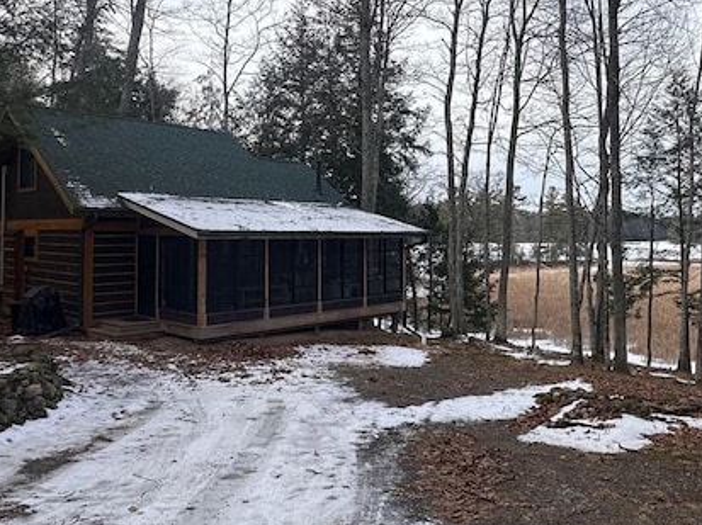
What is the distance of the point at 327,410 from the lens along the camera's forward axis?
766 cm

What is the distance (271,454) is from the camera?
5.97 meters

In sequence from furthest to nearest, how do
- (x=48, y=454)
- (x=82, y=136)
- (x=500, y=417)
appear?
1. (x=82, y=136)
2. (x=500, y=417)
3. (x=48, y=454)

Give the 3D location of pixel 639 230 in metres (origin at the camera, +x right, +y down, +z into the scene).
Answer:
(16.64, -1.86, 35.65)

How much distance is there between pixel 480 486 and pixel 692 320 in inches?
890

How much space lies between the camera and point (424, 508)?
15.4 feet

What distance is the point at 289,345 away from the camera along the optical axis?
1286 cm

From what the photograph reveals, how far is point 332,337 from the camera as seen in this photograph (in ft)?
47.6

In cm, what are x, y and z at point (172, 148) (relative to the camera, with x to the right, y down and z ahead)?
(-462, -299, 1683)

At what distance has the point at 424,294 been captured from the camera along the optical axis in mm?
34486

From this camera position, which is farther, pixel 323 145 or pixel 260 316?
pixel 323 145

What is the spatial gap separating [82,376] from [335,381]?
11.4 feet

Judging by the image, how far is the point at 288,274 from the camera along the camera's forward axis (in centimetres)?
1482

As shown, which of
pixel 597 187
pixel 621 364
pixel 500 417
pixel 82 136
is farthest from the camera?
pixel 597 187

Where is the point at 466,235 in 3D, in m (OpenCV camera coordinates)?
(4.56, -1.09, 24.82)

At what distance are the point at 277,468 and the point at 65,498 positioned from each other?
1600 mm

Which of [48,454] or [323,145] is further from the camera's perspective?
[323,145]

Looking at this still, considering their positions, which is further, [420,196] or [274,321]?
[420,196]

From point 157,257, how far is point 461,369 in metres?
6.83

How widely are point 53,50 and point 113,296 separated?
5050 mm

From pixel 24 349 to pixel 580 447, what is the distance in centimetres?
770

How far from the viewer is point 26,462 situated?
580 centimetres

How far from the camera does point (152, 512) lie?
4.69m
